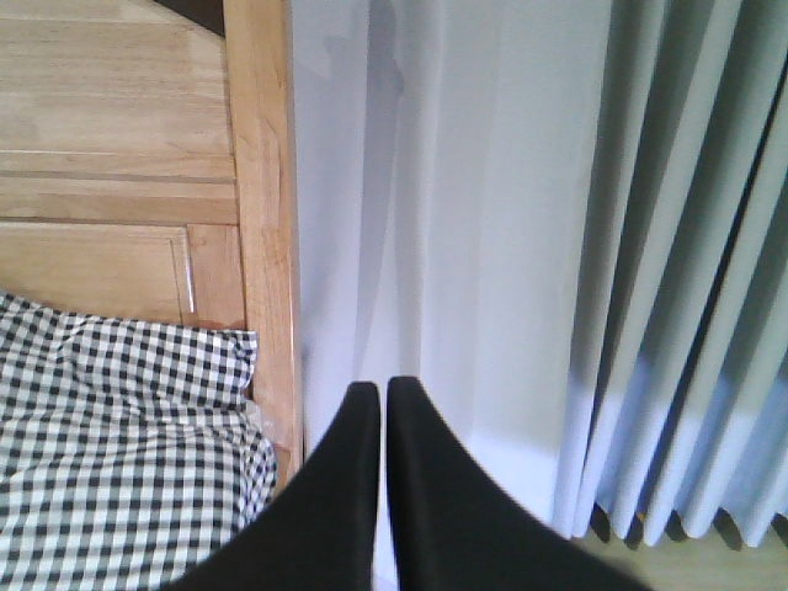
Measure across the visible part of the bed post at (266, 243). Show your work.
Actual span ≈ 6.9 cm
Edge pixels: (240, 245), (296, 242)
Span in pixels = √((296 − 240)² + (245 − 242)²) = 56 px
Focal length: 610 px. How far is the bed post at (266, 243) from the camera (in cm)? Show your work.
Distance = focal length × actual span / span in pixels = 610 × 6.9 / 56 = 75.2 cm
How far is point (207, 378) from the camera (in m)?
0.773
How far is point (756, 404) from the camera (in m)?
1.082
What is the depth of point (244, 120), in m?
0.685
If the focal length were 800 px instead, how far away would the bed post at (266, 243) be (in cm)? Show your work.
Distance = focal length × actual span / span in pixels = 800 × 6.9 / 56 = 98.6 cm
